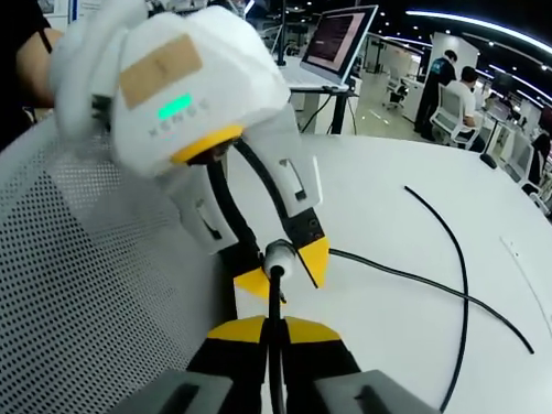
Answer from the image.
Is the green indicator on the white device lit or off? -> Lit
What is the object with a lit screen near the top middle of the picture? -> It looks like an open laptop or a monitor with text on its screen.
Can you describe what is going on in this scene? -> Two grippers with yellow-tipped fingers meet around a small white piece and a black cable above a white table. More black cable lies on the table, and a grey perforated surface is on the left. Behind it is a busy office-like room with people, chairs and desks.
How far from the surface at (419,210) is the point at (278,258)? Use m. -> 0.387 m
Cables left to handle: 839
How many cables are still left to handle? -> There are 839 cables left to handle.
